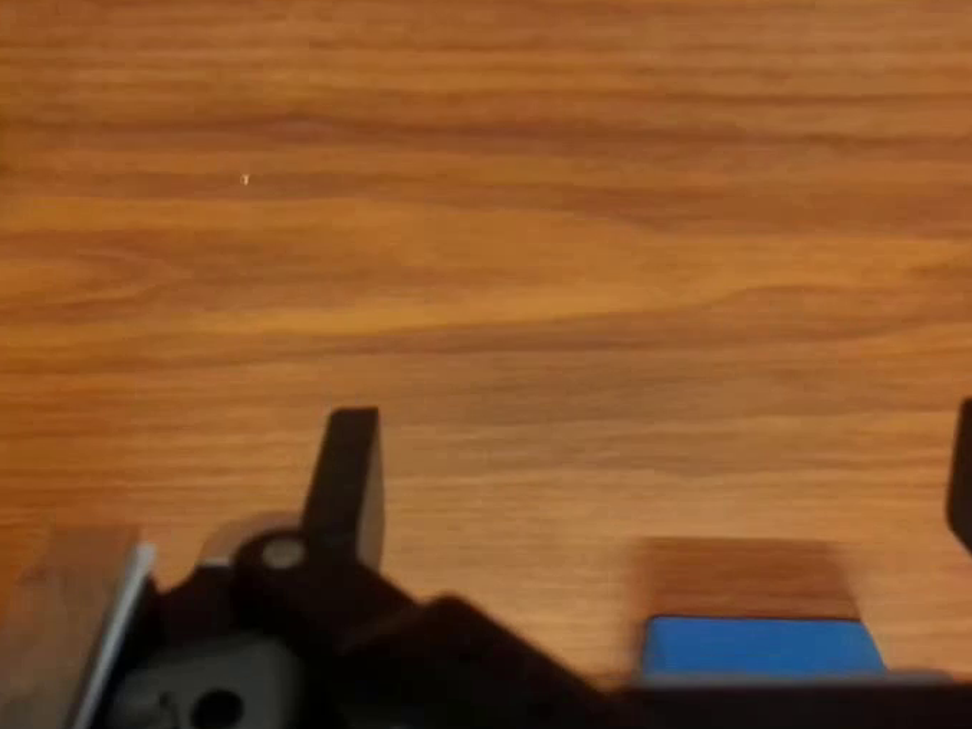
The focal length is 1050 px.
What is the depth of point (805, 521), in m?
0.281
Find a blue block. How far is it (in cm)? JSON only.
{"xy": [759, 646], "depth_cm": 28.5}
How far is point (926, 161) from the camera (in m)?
0.238
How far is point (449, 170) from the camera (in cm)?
24.1
